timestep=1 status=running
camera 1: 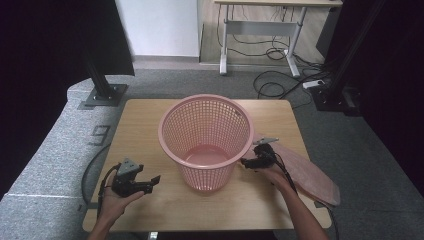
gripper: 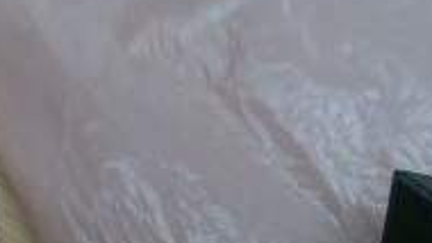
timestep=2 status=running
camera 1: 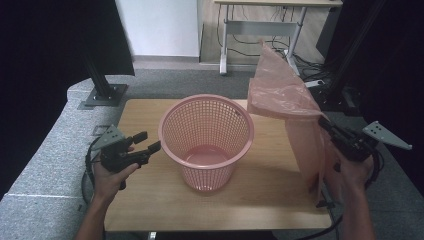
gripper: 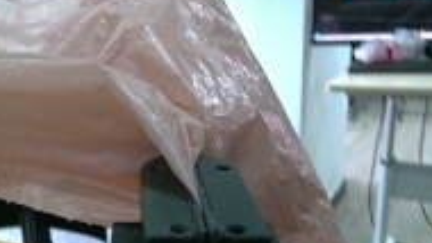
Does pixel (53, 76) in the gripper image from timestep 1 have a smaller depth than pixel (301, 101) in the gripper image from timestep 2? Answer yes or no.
yes
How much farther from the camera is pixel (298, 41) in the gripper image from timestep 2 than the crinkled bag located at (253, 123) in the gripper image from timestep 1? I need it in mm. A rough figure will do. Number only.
1645
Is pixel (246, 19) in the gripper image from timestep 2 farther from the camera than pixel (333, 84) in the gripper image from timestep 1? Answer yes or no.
yes
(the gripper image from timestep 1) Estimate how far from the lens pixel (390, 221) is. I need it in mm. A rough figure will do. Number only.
94
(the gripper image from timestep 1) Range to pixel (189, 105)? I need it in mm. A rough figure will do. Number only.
133
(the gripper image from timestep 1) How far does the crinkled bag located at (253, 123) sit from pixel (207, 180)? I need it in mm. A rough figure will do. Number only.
20
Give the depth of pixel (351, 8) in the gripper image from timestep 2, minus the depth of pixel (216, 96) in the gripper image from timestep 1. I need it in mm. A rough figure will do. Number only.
1616
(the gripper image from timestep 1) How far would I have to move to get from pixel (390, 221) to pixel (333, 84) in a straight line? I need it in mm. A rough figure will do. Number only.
54
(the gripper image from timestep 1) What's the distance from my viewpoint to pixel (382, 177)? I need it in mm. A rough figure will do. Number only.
128
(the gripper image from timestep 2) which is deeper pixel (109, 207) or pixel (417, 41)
pixel (417, 41)
